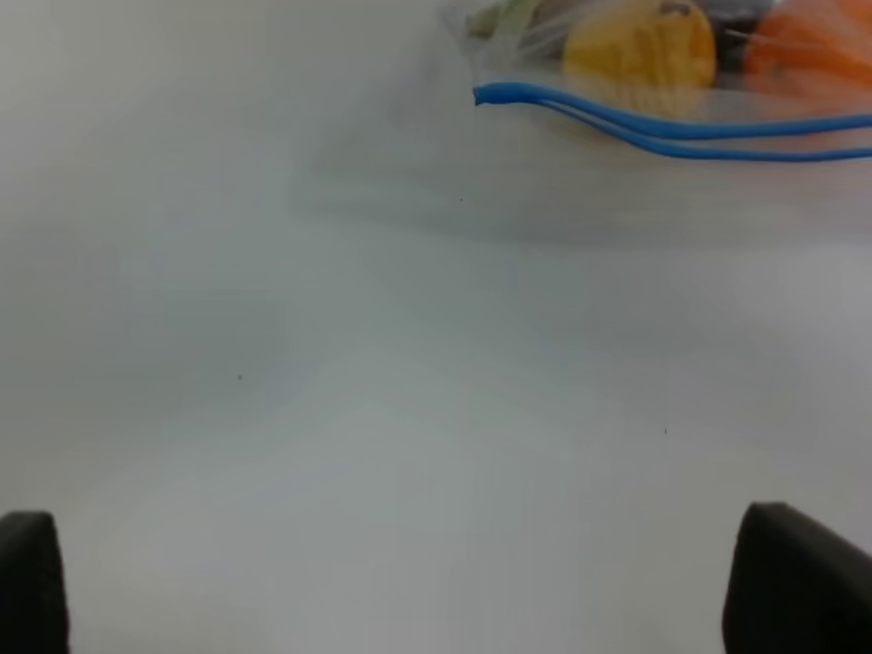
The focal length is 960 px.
**Question:** Suppose you stand behind the camera facing the same way. Which shoulder, right or left, is the blue zip strip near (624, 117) farther from?
**Answer:** left

**Question:** If a perception system reported the fruit near (638, 54)'s side relative to the gripper in the camera view with left and right swapped by a bug, which side would it report, right or left?
**Answer:** left

**Question:** Would someone who claims the fruit near (638, 54) lies right of the image centre be mistaken?
**Answer:** no

**Question:** Going to the blue zip strip and then back again, does the gripper move leftward first, in the camera's view?
**Answer:** no

